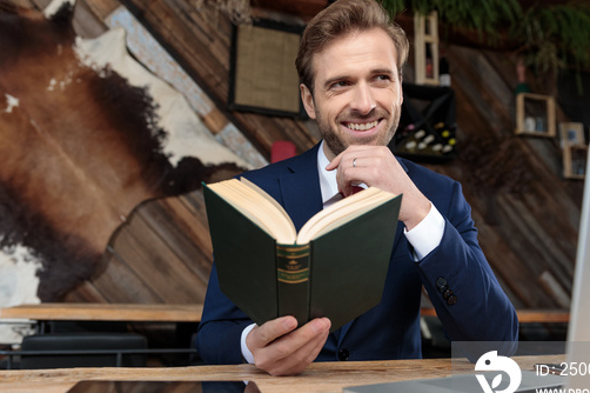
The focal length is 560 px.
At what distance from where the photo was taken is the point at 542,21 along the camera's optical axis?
4.16 m

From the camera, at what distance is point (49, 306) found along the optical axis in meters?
2.33

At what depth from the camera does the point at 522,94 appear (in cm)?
413

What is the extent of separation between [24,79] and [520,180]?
331 centimetres

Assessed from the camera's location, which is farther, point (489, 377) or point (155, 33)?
point (155, 33)

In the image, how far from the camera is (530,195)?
13.7ft

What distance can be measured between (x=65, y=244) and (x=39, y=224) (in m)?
0.16

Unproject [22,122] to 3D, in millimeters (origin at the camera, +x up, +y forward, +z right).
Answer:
(383, 2839, -1419)

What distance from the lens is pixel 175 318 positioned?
235 centimetres

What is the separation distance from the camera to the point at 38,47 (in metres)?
2.92

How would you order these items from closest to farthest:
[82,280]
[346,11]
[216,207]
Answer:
[216,207]
[346,11]
[82,280]

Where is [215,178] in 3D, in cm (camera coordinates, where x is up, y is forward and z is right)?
(11, 322, -46)

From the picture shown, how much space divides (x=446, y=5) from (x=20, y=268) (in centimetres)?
307

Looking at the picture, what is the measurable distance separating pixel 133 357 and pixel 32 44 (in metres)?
1.83

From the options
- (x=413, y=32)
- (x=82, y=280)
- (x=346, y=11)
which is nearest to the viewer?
(x=346, y=11)

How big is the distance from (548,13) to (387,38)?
10.4ft

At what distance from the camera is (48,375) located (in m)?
0.85

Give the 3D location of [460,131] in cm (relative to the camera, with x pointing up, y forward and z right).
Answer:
(46, 401, 116)

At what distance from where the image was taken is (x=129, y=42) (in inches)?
124

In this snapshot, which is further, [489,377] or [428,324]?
[428,324]

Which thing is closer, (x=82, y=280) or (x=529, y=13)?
(x=82, y=280)

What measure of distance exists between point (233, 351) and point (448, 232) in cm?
51

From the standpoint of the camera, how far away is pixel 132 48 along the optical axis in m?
3.16
